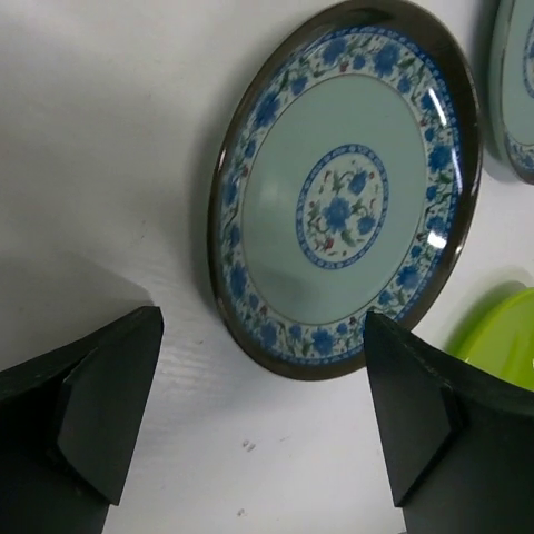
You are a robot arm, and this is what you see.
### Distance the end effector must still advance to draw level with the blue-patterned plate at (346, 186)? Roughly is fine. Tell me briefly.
Looks like 65 millimetres.

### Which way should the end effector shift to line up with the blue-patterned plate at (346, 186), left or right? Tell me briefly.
Hmm, right.

